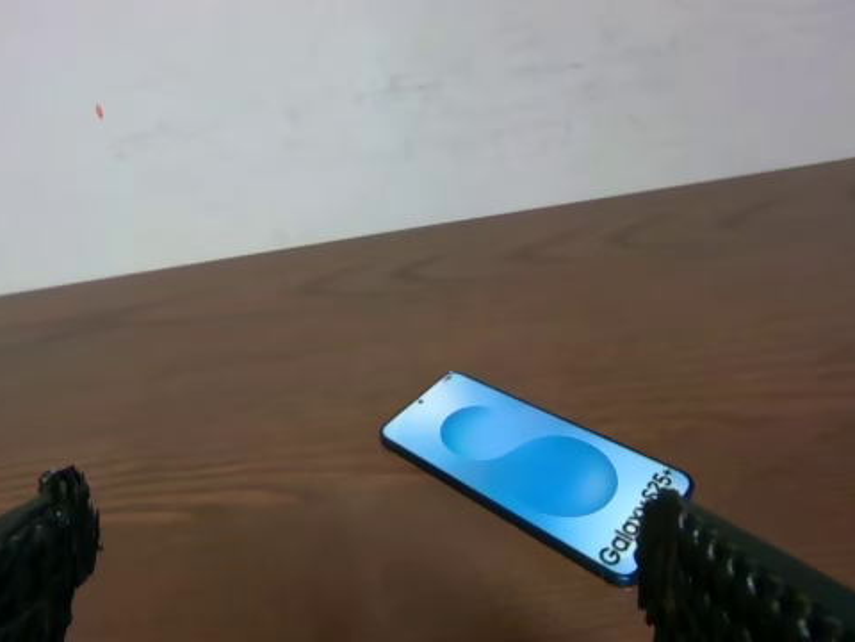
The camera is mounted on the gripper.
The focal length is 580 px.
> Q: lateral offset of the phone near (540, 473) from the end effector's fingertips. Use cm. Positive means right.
9.2
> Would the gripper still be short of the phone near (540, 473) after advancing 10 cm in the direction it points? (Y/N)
Y
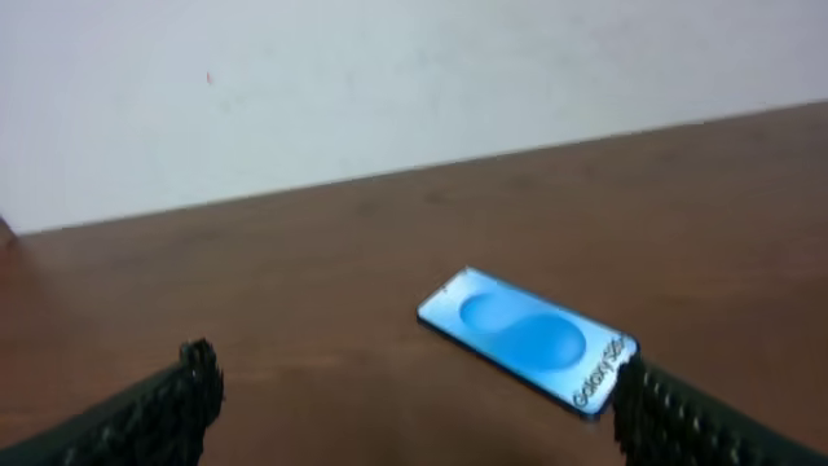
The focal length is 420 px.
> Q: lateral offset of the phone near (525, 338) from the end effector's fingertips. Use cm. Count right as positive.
8.0
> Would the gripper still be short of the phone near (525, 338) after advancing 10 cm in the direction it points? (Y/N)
Y
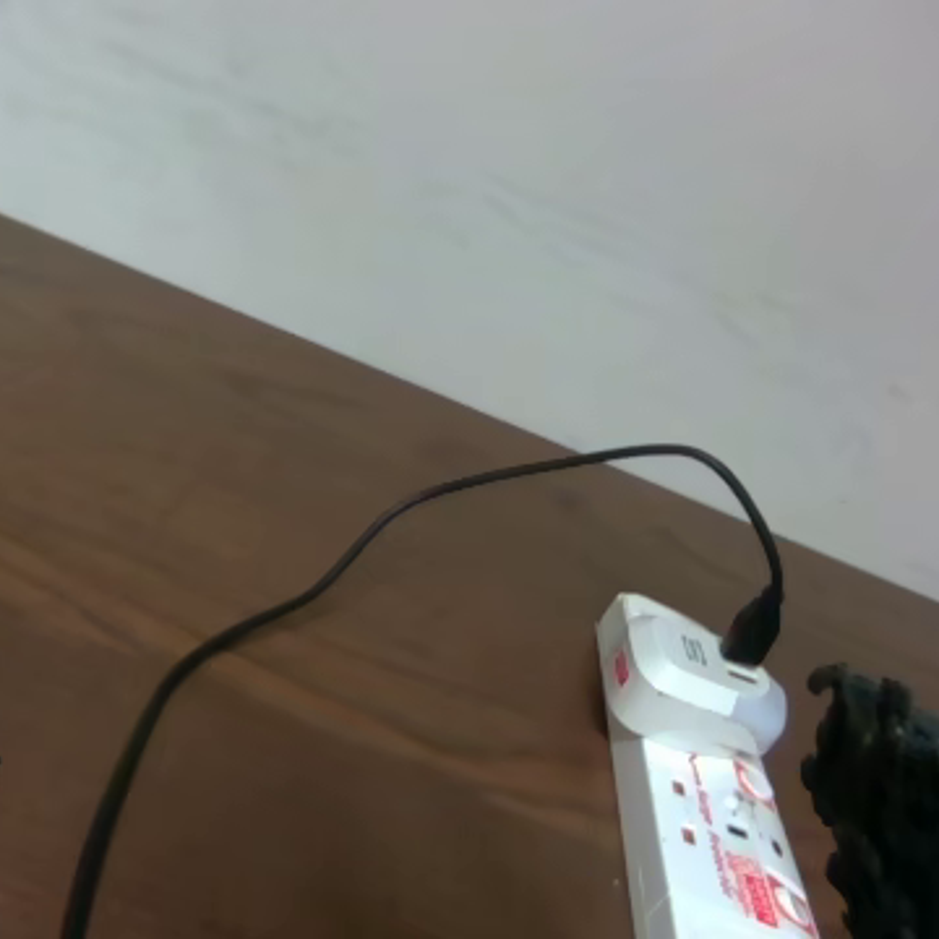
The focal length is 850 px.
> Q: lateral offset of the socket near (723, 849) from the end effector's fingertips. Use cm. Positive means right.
12.4
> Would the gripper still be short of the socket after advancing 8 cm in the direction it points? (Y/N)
Y
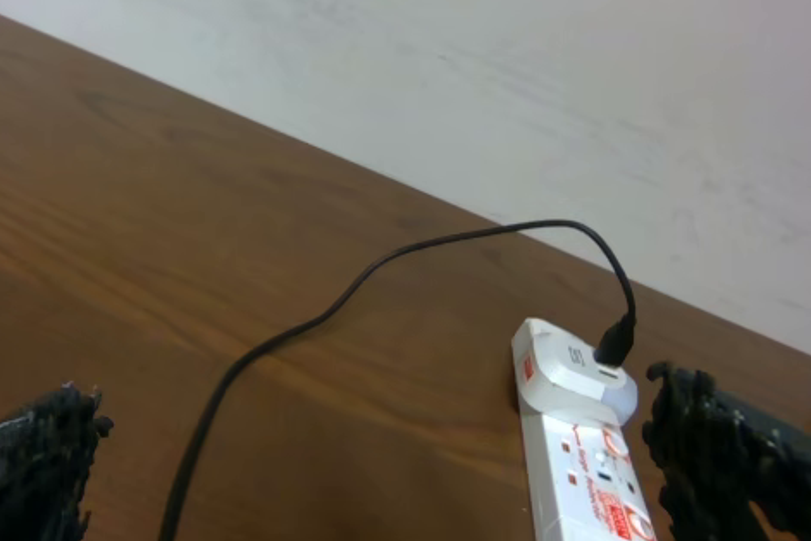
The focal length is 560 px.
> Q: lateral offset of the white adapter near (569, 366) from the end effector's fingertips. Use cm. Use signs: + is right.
12.5
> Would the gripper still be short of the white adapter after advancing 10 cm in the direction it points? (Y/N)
Y
